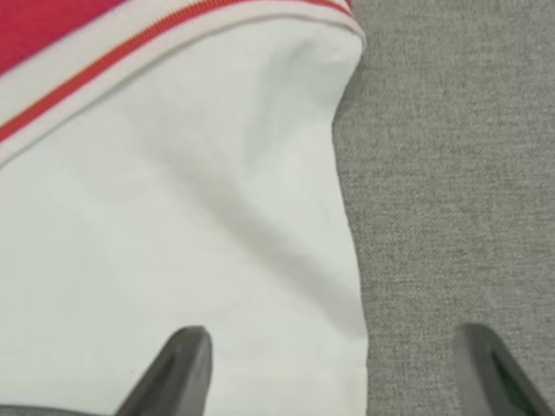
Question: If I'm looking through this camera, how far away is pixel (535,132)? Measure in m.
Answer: around 0.181 m

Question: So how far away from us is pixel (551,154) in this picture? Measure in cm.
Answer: around 17.8 cm

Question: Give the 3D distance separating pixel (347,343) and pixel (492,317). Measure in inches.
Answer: around 1.6 in

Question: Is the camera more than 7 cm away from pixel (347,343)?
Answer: yes

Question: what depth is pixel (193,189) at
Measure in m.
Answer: around 0.167 m

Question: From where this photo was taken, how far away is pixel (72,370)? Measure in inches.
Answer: around 5.9 in

